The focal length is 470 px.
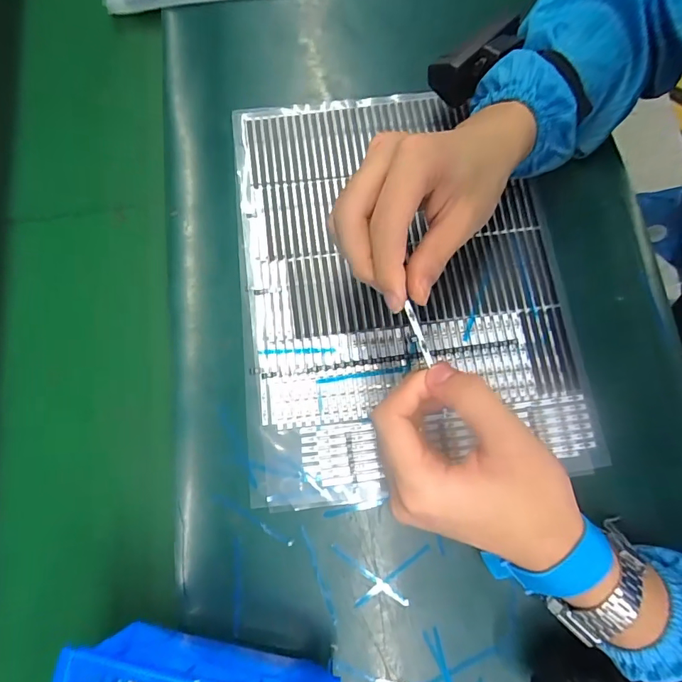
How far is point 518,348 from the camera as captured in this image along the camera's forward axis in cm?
33.2

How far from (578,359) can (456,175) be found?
6.61 inches

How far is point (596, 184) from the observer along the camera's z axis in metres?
0.367

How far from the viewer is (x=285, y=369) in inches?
13.11

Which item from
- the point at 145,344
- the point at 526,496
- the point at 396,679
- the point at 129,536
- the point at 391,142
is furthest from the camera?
the point at 145,344

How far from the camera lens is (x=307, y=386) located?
0.331 meters

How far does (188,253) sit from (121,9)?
241 millimetres

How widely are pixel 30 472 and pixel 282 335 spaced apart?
8.54 inches

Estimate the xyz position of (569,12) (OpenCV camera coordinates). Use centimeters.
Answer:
(16.0, -23.0, 32.7)

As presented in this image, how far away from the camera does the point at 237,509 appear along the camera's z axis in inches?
12.37

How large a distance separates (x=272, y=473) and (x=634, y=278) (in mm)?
299

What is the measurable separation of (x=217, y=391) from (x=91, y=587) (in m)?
0.153

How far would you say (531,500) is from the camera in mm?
225

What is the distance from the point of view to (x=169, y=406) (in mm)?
338

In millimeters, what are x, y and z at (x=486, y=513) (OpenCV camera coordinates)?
(71, 84, 227)

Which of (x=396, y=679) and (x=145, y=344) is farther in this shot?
(x=145, y=344)

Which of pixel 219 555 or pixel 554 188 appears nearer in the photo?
pixel 219 555

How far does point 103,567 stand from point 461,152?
35.1 centimetres

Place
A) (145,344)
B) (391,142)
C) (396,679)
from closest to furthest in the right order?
(391,142), (396,679), (145,344)

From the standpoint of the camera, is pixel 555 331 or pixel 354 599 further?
pixel 555 331

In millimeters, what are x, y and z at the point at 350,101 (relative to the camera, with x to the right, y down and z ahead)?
(8, -195, 381)

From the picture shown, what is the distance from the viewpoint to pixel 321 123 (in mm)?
379

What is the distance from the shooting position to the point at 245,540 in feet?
1.013
